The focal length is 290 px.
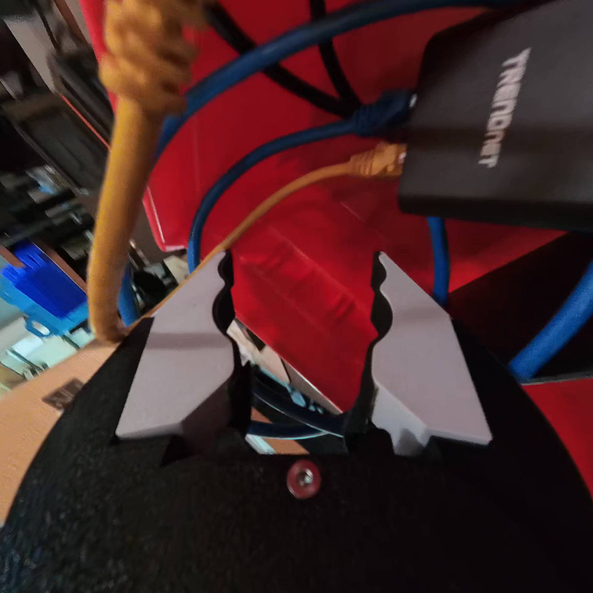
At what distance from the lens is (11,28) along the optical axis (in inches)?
12.21

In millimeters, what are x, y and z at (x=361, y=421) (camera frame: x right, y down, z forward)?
(20, 38, 89)

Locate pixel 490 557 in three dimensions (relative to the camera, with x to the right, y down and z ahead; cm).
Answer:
(2.8, 3.8, 4.3)

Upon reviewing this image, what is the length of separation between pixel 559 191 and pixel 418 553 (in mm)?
73

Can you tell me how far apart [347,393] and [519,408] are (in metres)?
0.09

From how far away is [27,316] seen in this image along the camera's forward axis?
1.64 meters

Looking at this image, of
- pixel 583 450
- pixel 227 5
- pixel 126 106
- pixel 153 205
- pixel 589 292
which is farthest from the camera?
pixel 583 450

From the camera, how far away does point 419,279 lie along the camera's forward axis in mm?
182

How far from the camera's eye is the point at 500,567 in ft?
0.14

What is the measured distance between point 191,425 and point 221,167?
0.12m

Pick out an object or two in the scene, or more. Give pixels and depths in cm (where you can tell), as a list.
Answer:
- black switch (531, 117): 5.9 cm
- blue plug (384, 113): 9.1 cm
- orange cord (115, 216)
- orange plug (377, 163): 9.9 cm
- red bin (293, 202)
- blue cord (568, 308)

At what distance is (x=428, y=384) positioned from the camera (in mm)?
71

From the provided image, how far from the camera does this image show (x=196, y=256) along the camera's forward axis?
0.14 meters

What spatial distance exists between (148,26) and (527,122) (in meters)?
0.07

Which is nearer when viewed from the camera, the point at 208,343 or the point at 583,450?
the point at 208,343

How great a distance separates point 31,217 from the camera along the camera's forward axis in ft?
4.75

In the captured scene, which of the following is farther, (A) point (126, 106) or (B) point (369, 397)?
(B) point (369, 397)

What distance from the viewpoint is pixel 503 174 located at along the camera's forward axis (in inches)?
2.59
